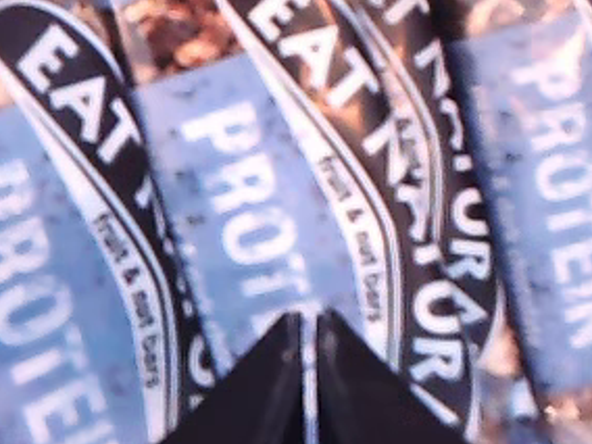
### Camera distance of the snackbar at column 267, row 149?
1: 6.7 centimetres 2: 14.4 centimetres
2: 14.4 centimetres

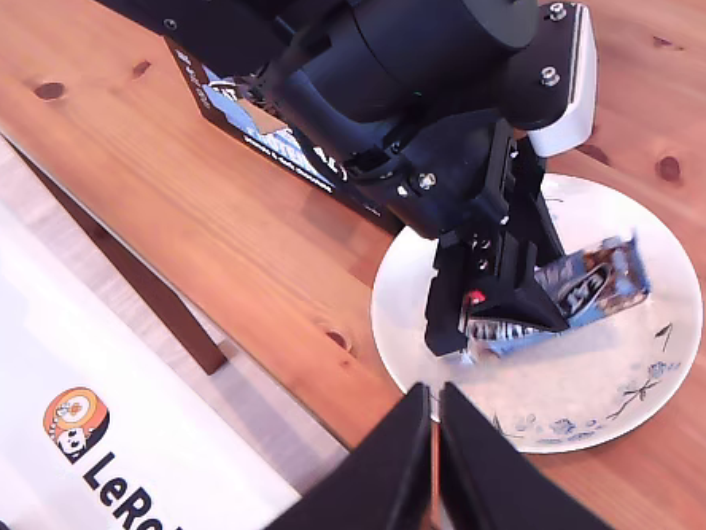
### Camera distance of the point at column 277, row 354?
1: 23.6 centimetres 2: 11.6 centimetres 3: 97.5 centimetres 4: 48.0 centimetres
4: 48.0 centimetres

